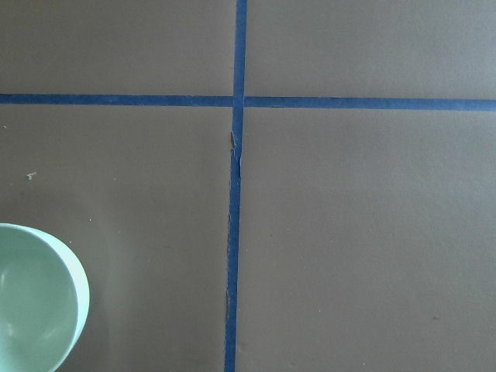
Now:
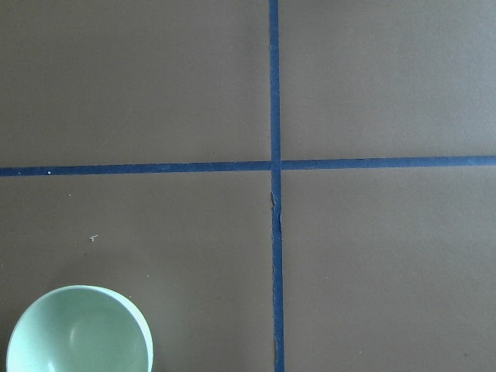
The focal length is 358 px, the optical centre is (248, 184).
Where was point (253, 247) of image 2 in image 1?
[208, 193]
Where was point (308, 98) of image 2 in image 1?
[278, 24]
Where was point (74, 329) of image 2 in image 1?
[5, 272]
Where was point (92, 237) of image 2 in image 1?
[29, 175]
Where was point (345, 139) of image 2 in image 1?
[318, 74]
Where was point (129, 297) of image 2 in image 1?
[69, 243]
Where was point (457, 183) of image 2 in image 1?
[441, 129]
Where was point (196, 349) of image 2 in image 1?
[141, 300]
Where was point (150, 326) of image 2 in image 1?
[89, 275]
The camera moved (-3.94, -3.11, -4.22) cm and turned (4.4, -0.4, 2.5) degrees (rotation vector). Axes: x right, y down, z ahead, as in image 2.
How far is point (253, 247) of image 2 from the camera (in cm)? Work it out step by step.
In image 1: (208, 193)
Lens distortion: small
Without the rotation = (208, 193) rotated by (-4.4, 0.4, -2.5) degrees = (211, 222)
Shift in x = 211 - 253 = -42 px
Pixels from centre = 211 - 248 = -37 px
Depth = (focal length * move right - pixels from centre * move ahead) / shift = (358 * (-3.94) - (-37) * (-4.22)) / (-42) = (-1410.52 - 156.14) / (-42) = -1566.66 / (-42) = 37.3 cm
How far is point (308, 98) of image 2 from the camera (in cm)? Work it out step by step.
In image 1: (278, 24)
Lens distortion: small
Without the rotation = (278, 24) rotated by (-4.4, 0.4, -2.5) degrees = (273, 55)
Shift in y = 55 - 98 = -43 px
Pixels from centre = 55 - 184 = -129 px
Depth = (focal length * move down - pixels from centre * move ahead) / shift = (358 * (-3.11) - (-129) * (-4.22)) / (-43) = (-1113.38 - 544.38) / (-43) = -1657.76 / (-43) = 38.6 cm
